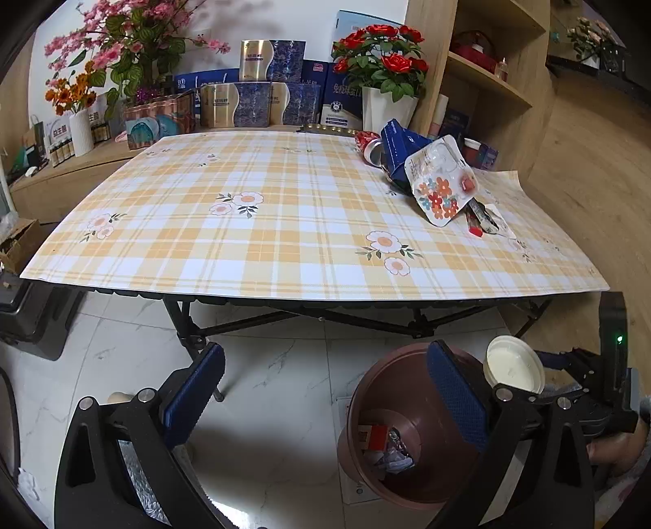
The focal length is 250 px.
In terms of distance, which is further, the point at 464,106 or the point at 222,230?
the point at 464,106

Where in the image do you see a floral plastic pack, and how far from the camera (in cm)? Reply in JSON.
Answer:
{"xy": [442, 187], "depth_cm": 32.4}

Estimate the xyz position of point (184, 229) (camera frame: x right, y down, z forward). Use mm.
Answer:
(-148, -44, 235)

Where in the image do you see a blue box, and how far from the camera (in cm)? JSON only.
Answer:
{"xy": [401, 143], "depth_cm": 33.2}

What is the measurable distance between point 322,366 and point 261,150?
0.565m

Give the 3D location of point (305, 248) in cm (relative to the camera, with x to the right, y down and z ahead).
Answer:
(-1.7, -2.1, 23.8)

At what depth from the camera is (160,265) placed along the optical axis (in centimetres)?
19.4

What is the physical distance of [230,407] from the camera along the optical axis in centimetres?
53.5

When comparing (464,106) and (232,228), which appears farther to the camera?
(464,106)

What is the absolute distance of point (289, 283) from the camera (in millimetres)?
203

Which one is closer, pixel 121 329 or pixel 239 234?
pixel 239 234

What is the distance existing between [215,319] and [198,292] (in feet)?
1.983

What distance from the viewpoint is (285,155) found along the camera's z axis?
433 millimetres

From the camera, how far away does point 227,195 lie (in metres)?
0.296

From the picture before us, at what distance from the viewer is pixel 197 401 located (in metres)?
0.074

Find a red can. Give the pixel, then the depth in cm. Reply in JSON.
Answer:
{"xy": [368, 145], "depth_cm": 41.5}

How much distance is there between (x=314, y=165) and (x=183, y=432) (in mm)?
424

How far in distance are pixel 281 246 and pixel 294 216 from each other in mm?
57

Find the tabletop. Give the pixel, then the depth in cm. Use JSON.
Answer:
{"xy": [285, 228], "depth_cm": 25.8}

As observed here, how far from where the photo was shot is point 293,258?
0.740ft

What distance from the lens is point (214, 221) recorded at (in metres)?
0.251
